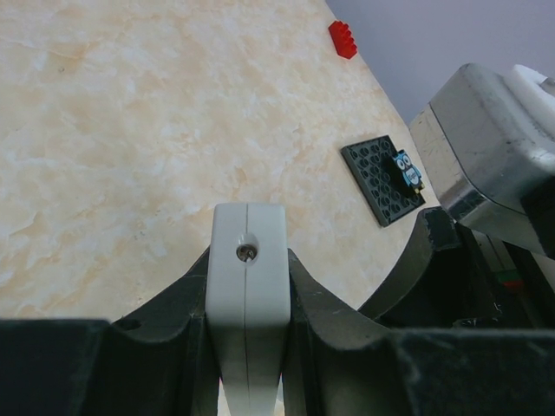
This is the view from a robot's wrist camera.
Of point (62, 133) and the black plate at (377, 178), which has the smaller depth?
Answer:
Point (62, 133)
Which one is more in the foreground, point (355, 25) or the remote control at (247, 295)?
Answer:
The remote control at (247, 295)
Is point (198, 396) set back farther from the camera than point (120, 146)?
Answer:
No
